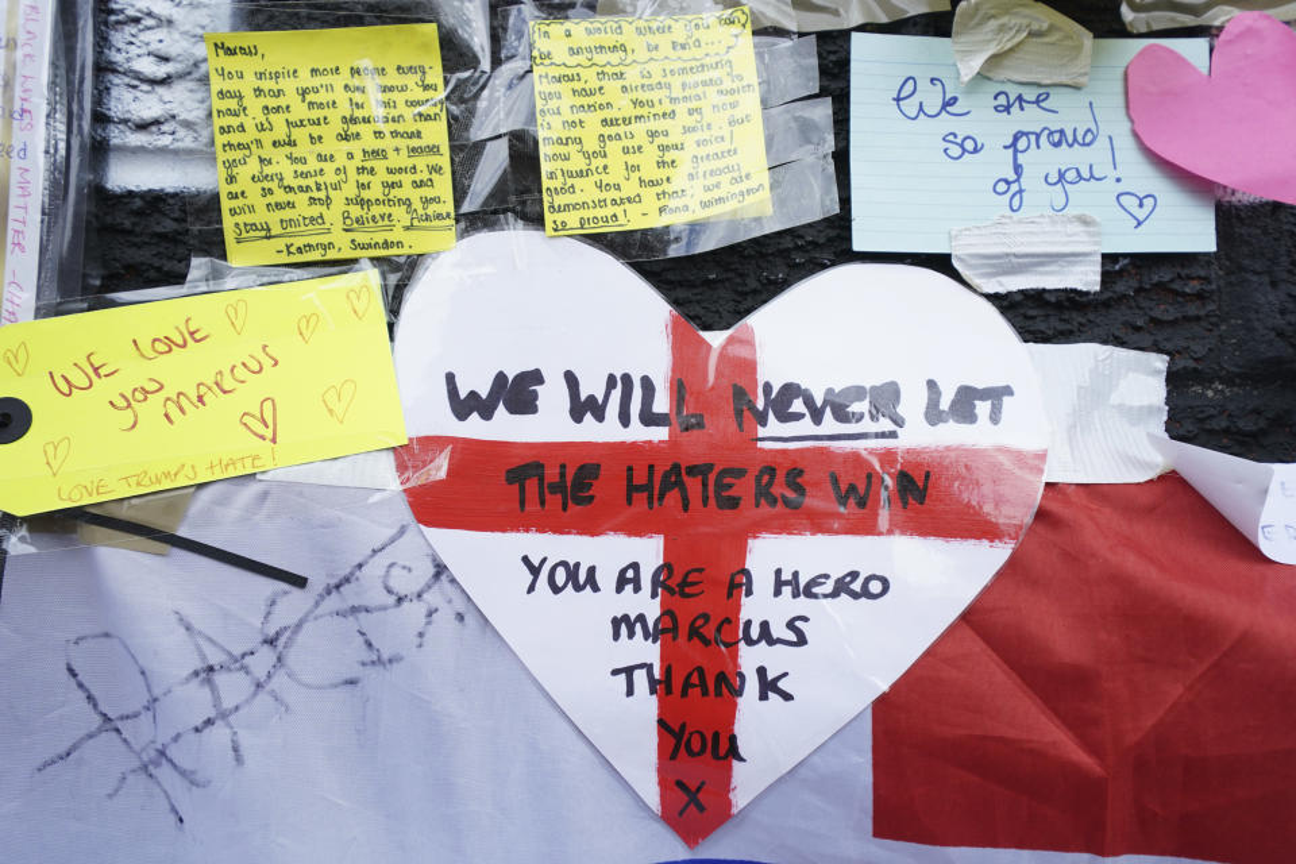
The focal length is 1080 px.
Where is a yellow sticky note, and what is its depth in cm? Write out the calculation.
Location: (332, 143)
Edge pixels: (208, 54), (454, 230)
Size in pixels = √((454 - 208)² + (230 - 54)²) = 302 px
Real size ≈ 10.1 cm
Depth = focal length · real size / size in pixels = 1080 · 10.1 / 302 = 36.1 cm
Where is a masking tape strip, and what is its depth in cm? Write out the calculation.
Location: (1030, 253)
Edge pixels: (951, 254), (1100, 250)
Size in pixels = √((1100 - 951)² + (254 - 250)²) = 149 px
Real size ≈ 5.1 cm
Depth = focal length · real size / size in pixels = 1080 · 5.1 / 149 = 37.0 cm
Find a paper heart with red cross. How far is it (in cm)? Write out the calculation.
Location: (714, 497)
Edge pixels: (407, 448), (1011, 546)
Size in pixels = √((1011 - 407)² + (546 - 448)²) = 612 px
Real size ≈ 20.5 cm
Depth = focal length · real size / size in pixels = 1080 · 20.5 / 612 = 36.2 cm
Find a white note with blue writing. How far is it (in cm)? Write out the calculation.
Location: (1007, 151)
Edge pixels: (851, 130), (1212, 186)
Size in pixels = √((1212 - 851)² + (186 - 130)²) = 365 px
Real size ≈ 12.5 cm
Depth = focal length · real size / size in pixels = 1080 · 12.5 / 365 = 37.0 cm
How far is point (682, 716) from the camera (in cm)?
36.2
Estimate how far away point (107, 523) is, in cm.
36.0
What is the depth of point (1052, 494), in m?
0.364
